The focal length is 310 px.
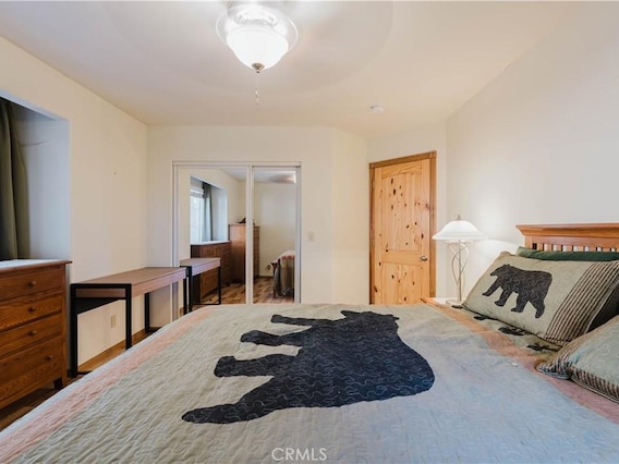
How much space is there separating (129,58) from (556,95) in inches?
108

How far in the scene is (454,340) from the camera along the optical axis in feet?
4.05

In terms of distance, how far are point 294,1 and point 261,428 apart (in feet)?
6.02

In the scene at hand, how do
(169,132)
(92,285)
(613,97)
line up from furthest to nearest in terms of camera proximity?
1. (169,132)
2. (92,285)
3. (613,97)

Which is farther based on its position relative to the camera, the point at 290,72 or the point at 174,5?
the point at 290,72

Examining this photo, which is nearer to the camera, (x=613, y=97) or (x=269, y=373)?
(x=269, y=373)

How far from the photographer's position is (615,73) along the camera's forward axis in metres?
1.38

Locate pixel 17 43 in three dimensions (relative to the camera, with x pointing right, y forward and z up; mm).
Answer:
(-1862, 2045, 1212)

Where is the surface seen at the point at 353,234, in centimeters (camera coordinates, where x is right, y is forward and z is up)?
(56, 385, -3)

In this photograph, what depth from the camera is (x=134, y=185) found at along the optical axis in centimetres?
344

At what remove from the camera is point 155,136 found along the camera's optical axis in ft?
12.0

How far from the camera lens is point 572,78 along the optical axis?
163 centimetres

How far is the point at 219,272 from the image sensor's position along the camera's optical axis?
423cm

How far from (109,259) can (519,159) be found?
357 cm

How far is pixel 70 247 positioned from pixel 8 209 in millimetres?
461

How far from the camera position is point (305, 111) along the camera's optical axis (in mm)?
3130

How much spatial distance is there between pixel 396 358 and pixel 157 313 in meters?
3.31

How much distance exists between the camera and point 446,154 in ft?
10.8

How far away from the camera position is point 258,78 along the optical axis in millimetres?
2446

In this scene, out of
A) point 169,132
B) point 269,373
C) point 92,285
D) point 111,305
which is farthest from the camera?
point 169,132

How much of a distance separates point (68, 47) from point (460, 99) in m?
3.03

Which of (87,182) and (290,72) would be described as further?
(87,182)

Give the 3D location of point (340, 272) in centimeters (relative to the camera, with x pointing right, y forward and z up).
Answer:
(39, 374, -50)
